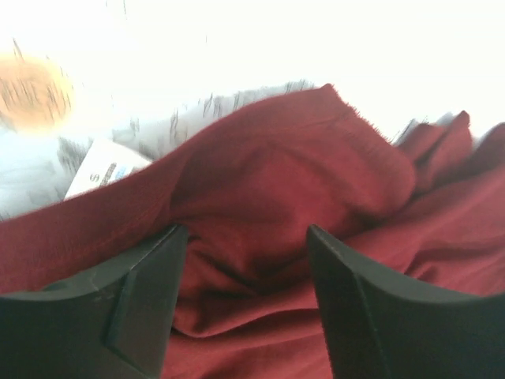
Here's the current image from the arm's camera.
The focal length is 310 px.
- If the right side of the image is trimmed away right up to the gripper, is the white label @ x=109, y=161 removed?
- No
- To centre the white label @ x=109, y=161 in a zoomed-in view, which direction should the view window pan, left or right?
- Left
